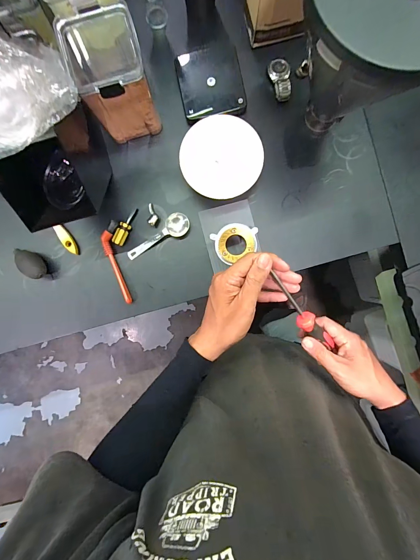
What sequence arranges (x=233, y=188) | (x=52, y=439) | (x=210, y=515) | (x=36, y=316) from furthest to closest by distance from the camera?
(x=52, y=439), (x=36, y=316), (x=233, y=188), (x=210, y=515)

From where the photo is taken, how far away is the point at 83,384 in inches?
59.00

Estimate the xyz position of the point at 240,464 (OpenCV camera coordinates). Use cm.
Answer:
(2.5, 15.2, 22.5)

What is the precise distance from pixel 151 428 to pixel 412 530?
0.260 m

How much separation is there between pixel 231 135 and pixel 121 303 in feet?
1.214

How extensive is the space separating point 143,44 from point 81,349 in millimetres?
1406

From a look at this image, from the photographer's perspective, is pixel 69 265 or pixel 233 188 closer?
pixel 233 188

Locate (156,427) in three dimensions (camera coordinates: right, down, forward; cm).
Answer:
(-6.7, 18.4, 34.2)

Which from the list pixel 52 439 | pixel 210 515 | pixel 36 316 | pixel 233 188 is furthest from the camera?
pixel 52 439

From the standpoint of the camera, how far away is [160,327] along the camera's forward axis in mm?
1488

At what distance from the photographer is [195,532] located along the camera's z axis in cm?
18.1

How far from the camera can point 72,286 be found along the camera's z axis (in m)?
0.535

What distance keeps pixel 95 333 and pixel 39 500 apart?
1.334m

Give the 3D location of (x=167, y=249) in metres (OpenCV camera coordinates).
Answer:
(-0.083, -0.060, 0.538)

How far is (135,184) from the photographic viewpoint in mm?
537

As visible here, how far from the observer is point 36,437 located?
150.0cm

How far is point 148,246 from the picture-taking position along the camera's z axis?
1.758ft

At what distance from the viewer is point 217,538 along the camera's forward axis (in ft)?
0.573

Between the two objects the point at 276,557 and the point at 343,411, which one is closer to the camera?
the point at 276,557

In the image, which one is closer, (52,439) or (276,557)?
(276,557)

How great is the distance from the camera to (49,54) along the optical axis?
14.32 inches

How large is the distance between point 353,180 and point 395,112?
0.143 metres

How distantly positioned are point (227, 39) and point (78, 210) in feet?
1.397
